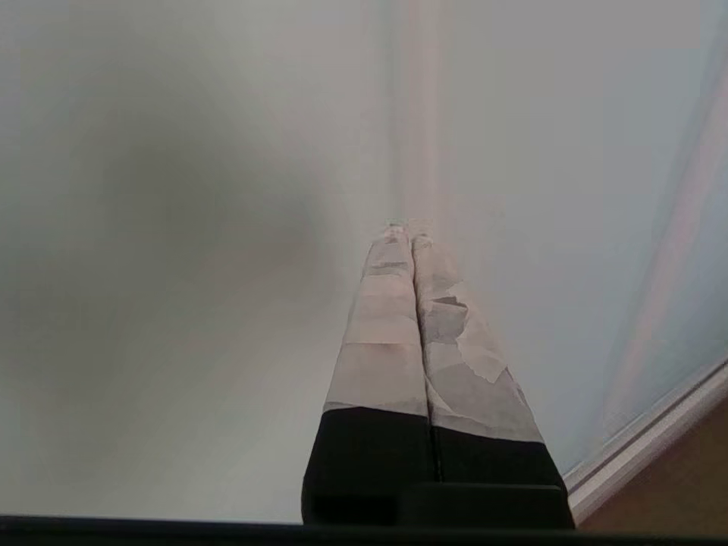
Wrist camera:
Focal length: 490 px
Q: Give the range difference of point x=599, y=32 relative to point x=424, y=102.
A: Around 0.045 m, I think.
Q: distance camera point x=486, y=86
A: Close to 0.310 m.
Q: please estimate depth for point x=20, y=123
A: Maybe 0.201 m.
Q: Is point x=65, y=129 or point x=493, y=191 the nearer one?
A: Point x=65, y=129 is closest.
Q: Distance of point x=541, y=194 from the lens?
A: 0.386 m or so.
